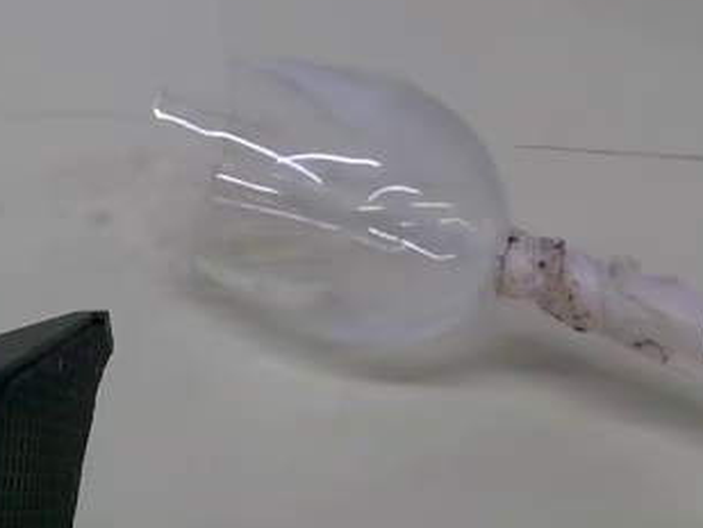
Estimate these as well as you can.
what depth is the surface at column 467, row 297 at
a) 38.8cm
b) 22.1cm
Answer: b)
what depth is the surface at column 196, row 278 at
a) 93.6cm
b) 48.7cm
c) 25.3cm
Answer: c)
what depth is the surface at column 490, row 265 at
a) 46.7cm
b) 21.6cm
c) 100.6cm
Answer: b)
what depth is the surface at column 126, row 256 at
a) 104.7cm
b) 208.1cm
c) 26.5cm
d) 52.7cm
Answer: c)
what depth is the surface at column 633, row 326 at
a) 9.1cm
b) 19.3cm
Answer: b)
what depth is the surface at column 501, row 233 at
a) 160.6cm
b) 82.3cm
c) 42.2cm
d) 21.6cm
Answer: d)
What depth does the camera see the surface at column 80, row 183 at?
a) 19.7cm
b) 30.1cm
Answer: b)
Report the point-to-point distance between the surface at column 80, row 183 and the surface at column 490, row 265.
a) 6.4cm
b) 15.4cm
c) 9.9cm
d) 4.1cm
Answer: b)
